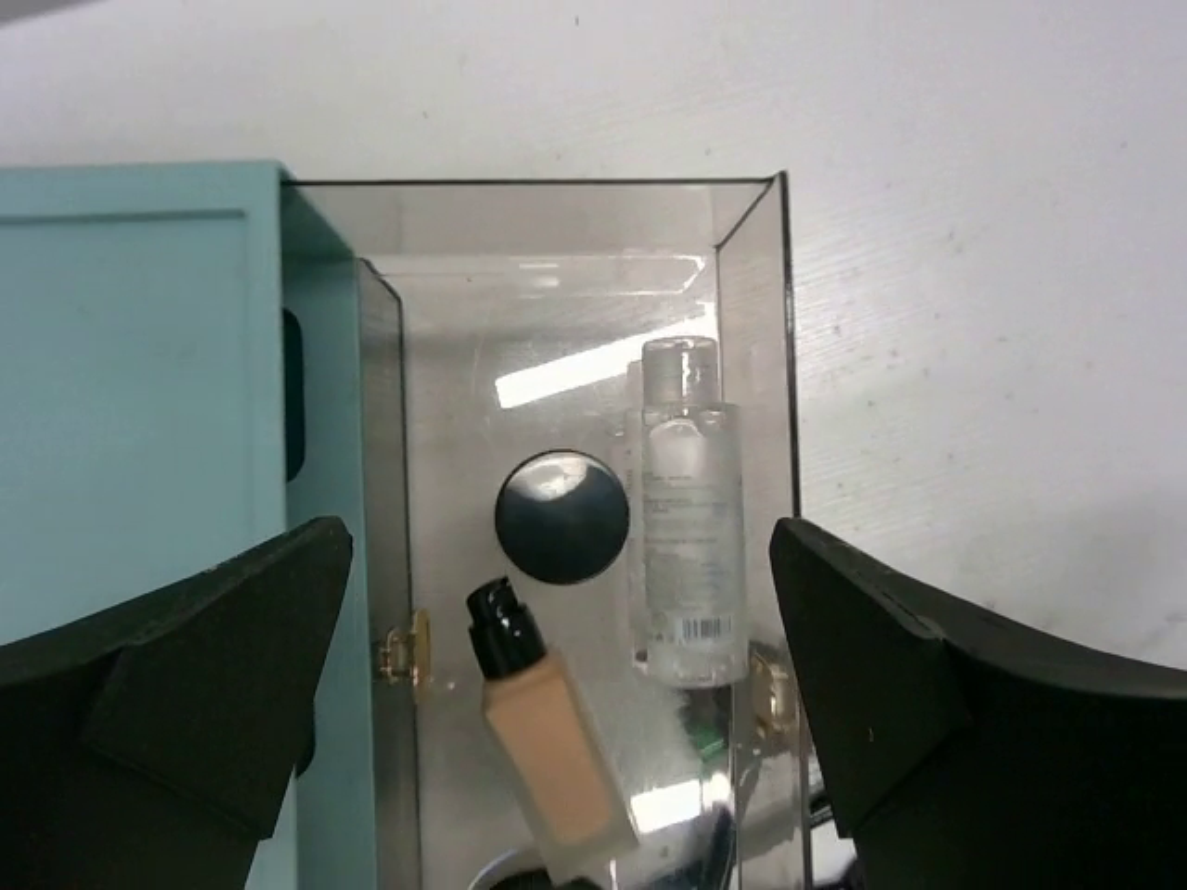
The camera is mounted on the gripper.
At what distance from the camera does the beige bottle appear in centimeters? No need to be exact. 24 cm.
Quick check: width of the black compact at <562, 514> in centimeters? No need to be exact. 4 cm.
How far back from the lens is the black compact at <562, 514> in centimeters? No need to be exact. 24 cm.
